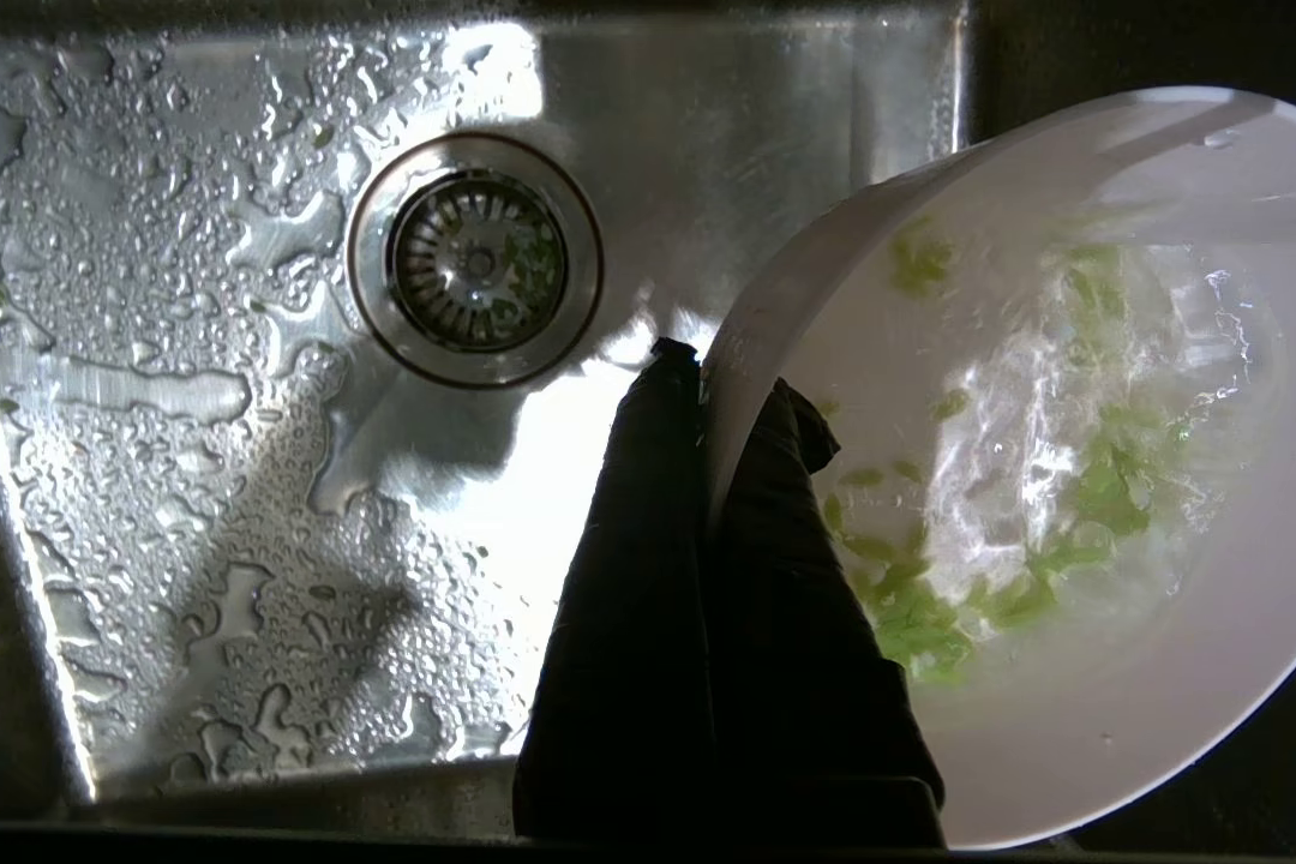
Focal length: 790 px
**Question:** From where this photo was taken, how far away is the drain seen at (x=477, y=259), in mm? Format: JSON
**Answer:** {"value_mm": 380}

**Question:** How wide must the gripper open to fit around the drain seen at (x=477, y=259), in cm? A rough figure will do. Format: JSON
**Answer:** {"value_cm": 12}

